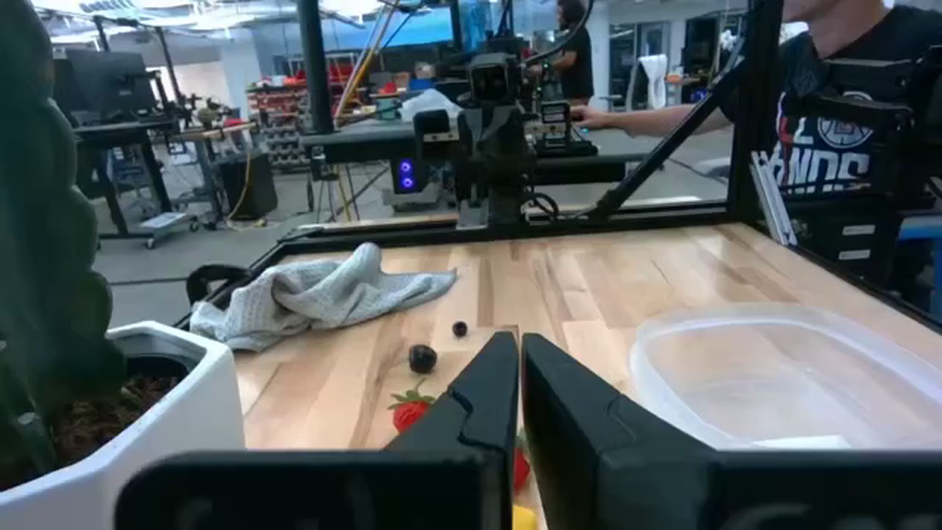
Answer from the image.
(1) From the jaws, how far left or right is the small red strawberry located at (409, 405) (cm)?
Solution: Probably 6.2 centimeters left.
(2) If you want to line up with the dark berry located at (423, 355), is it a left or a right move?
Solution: Pretty sure it's left.
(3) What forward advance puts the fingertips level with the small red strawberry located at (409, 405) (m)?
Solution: Around 0.218 meters to go.
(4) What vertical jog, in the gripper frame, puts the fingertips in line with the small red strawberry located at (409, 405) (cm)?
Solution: Go 17.3 centimeters down.
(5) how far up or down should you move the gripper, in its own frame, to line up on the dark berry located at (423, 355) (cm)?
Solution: Shift 16.6 centimeters down.
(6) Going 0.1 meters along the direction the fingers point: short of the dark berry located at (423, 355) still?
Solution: yes
